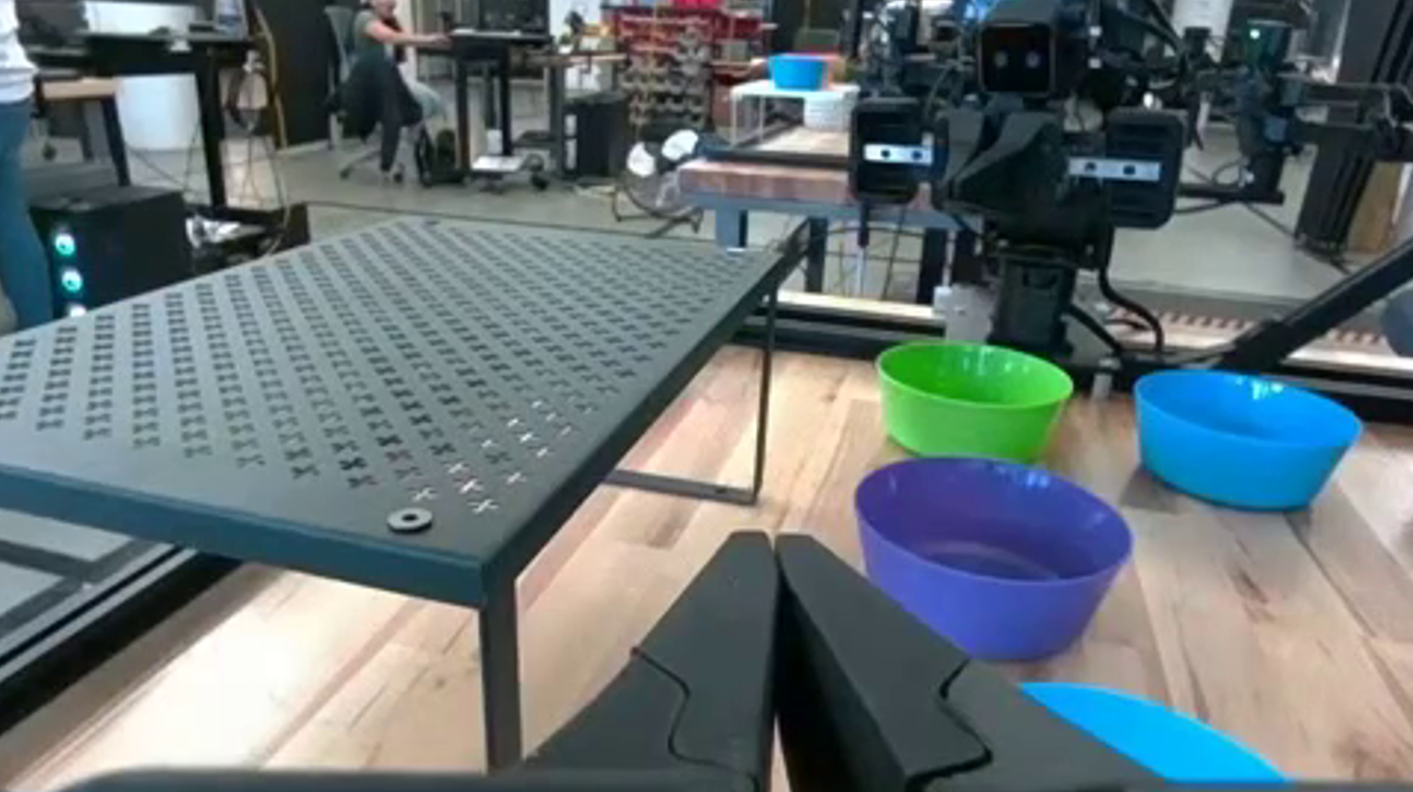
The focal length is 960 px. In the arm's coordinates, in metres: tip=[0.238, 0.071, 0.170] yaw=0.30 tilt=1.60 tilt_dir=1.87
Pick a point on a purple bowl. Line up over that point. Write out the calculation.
Purple bowl: at (988, 545)
Where the gripper would land: below the picture
Gap right in the picture ≈ 0.141 m
Gap up in the picture ≈ 0.340 m
Picture right, in the arm's axes = (cos(yaw), sin(yaw)) = (cos(0.30), sin(0.30)) = (0.955, 0.296)
Picture up, in the arm's axes = (-sin(yaw), cos(yaw)) = (-0.296, 0.955)
Move = gap right × picture right + gap up × picture up = 0.141 × (0.955, 0.296) + 0.340 × (-0.296, 0.955) = (0.034, 0.366) m
Goal = tip + move = (0.238, 0.071) + (0.034, 0.366) = (0.272, 0.437) m
Distance to move = √(0.034² + 0.366²) = 0.368 m
Already lined up (within 0.02 m)? 0.368 ≥ 0.02, so no
